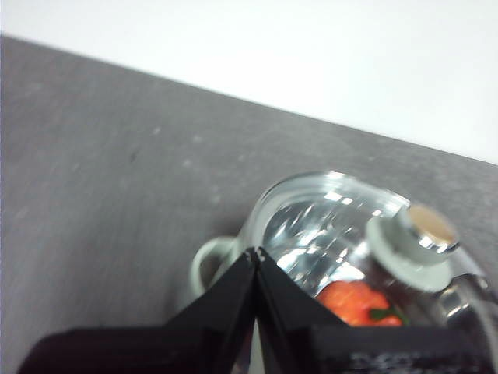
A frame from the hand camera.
Measured along the approach axis, the fingertips are short of the pumpkin at x=354, y=303 by 12.9 centimetres.
You point straight at the pumpkin at x=354, y=303 after moving 8.3 centimetres to the right and 12.3 centimetres down.
